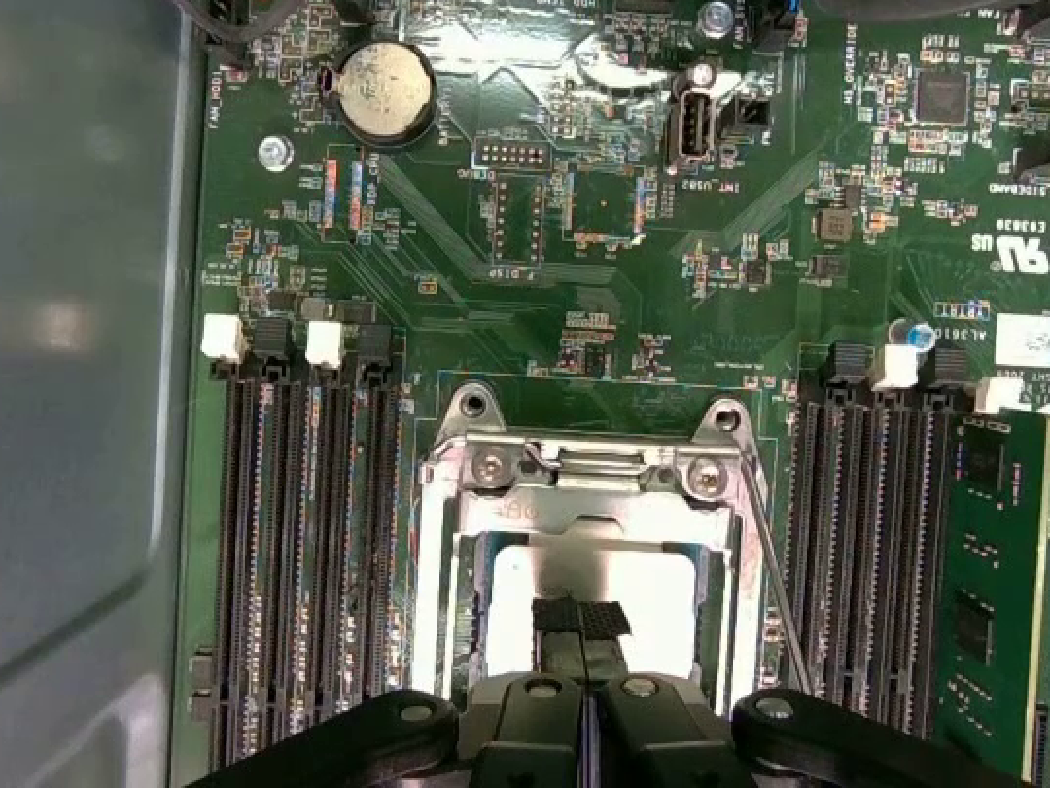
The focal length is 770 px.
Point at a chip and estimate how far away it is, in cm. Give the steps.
Location: (944, 92)
Endpoints: (940, 124), (944, 73)
Span in the image = √((944 − 940)² + (124 − 73)²) = 51 px
Physical span ≈ 1.1 cm
Distance = focal length × physical span ÷ span in the image = 770 × 1.1 ÷ 51 = 16.6 cm
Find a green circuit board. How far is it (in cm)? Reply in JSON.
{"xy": [537, 253], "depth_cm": 16.9}
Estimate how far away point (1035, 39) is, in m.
0.171
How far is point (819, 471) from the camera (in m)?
0.168
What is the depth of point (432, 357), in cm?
16.9
